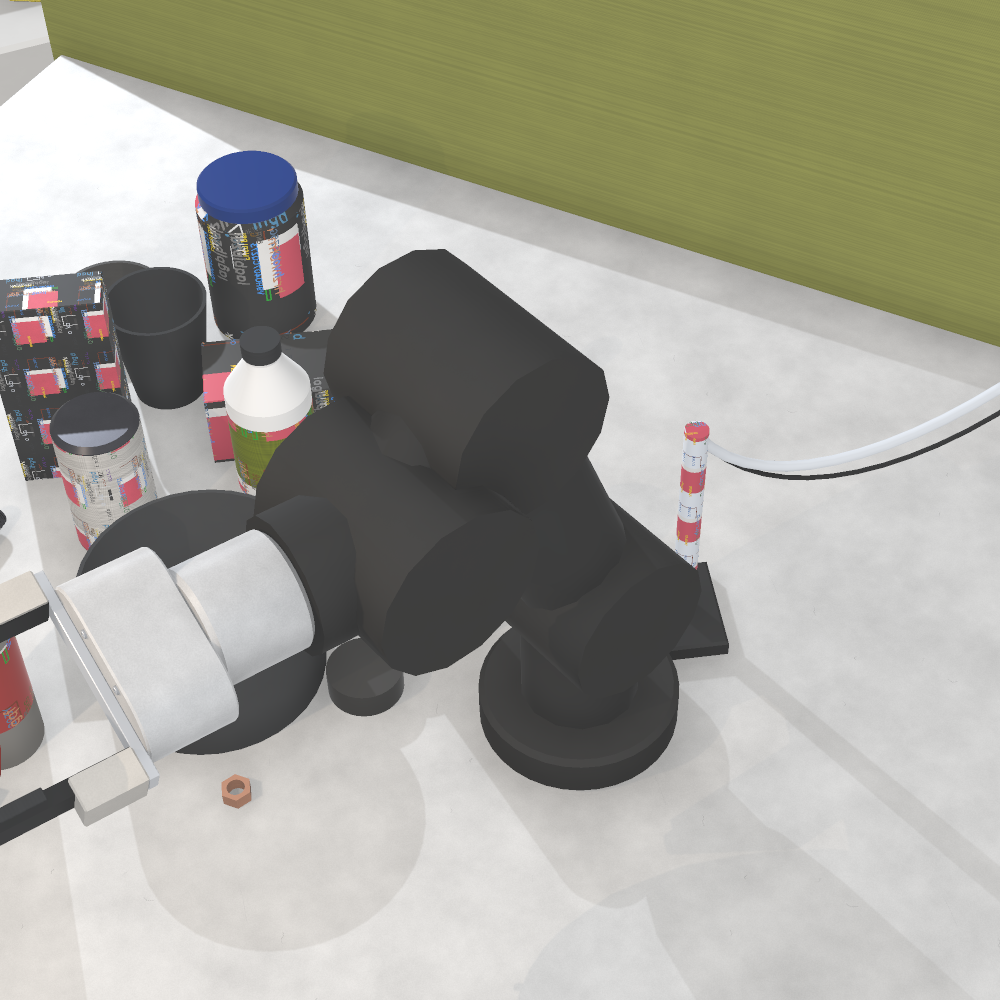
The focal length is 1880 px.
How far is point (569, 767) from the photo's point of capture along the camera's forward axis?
1.274 meters

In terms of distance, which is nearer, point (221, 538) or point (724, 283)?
point (221, 538)

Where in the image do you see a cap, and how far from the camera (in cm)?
(362, 680), 133.8 cm

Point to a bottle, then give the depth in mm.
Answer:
[263,402], 1394 mm

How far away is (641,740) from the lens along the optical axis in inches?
50.49

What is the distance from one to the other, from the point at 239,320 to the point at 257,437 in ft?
0.682

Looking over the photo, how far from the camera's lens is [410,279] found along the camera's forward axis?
101.2cm

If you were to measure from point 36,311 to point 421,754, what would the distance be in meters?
0.432

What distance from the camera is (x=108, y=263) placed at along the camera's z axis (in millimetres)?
1641

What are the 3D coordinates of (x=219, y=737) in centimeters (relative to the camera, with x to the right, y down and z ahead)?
(-19.5, 16.5, 130.9)

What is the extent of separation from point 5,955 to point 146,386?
506 millimetres

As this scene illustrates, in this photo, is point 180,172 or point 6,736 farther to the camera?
point 180,172

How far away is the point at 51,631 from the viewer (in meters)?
1.402

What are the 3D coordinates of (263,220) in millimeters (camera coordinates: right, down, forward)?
(-191, -225, 1516)

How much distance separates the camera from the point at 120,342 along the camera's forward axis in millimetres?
1507

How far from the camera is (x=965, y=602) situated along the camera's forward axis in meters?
1.406

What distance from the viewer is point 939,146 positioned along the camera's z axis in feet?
4.894

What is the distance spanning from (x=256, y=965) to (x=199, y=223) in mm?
628

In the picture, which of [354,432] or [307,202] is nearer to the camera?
[354,432]
